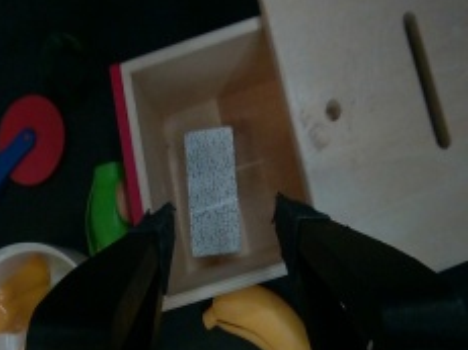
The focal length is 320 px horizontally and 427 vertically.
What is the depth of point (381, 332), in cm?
7.0
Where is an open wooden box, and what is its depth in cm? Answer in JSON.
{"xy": [266, 138], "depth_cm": 27.9}
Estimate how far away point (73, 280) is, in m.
0.084
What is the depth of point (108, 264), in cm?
9.2
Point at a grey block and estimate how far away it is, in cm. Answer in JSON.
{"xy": [211, 189], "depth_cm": 24.2}
